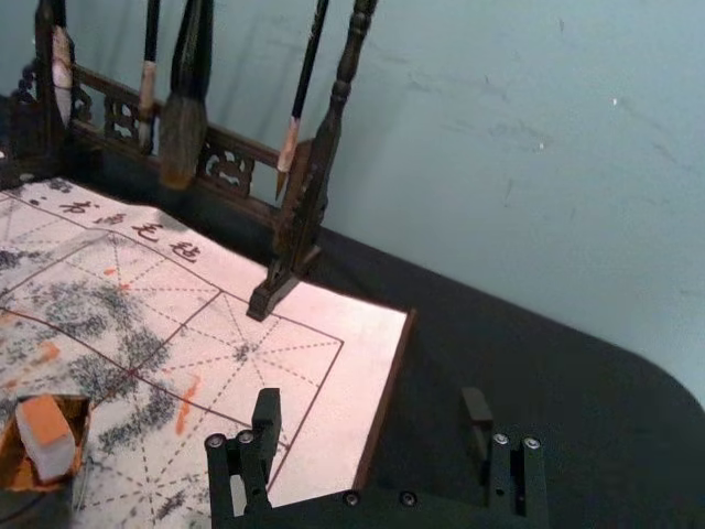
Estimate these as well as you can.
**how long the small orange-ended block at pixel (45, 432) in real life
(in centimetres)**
I'd guess 3.0 centimetres.

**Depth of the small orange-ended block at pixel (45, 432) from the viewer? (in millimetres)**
Around 153 millimetres.

